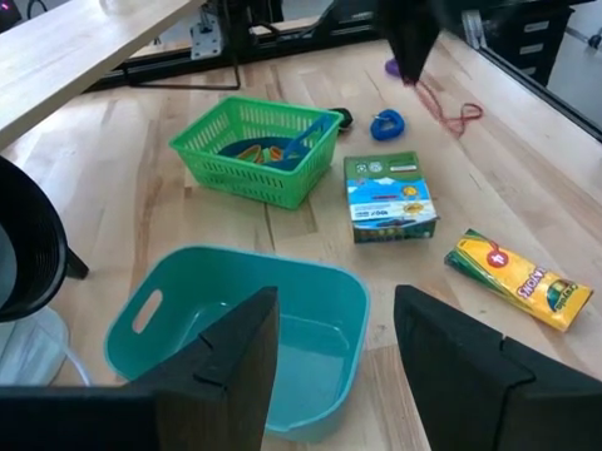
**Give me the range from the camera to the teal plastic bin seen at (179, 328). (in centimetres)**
30.7 cm

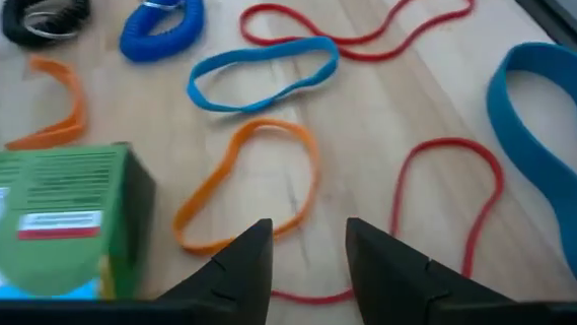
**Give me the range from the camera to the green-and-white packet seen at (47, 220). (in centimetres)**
9.5 cm

